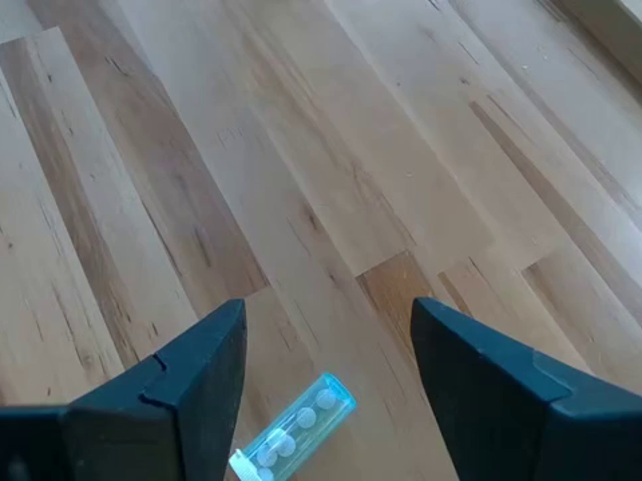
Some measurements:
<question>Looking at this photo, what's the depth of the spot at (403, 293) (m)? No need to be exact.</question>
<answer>0.25 meters</answer>
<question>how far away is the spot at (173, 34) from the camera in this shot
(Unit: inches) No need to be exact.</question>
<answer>12 inches</answer>
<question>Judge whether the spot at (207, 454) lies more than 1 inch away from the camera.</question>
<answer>yes</answer>
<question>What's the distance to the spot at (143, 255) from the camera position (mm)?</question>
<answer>238 millimeters</answer>
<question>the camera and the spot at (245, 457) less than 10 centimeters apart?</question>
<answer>no</answer>
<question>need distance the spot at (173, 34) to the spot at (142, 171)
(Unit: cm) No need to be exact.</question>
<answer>11 centimeters</answer>
